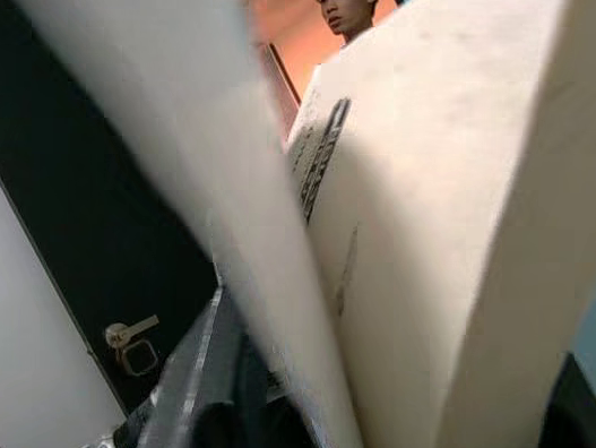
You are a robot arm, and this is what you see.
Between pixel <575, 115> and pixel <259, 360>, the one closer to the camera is pixel <575, 115>.
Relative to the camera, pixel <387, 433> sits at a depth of 2.5 in.
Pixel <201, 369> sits 2.6 in from the camera.
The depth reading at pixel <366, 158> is 3.2 in.
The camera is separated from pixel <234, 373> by 2.6 in.
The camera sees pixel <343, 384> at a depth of 2.6 in.
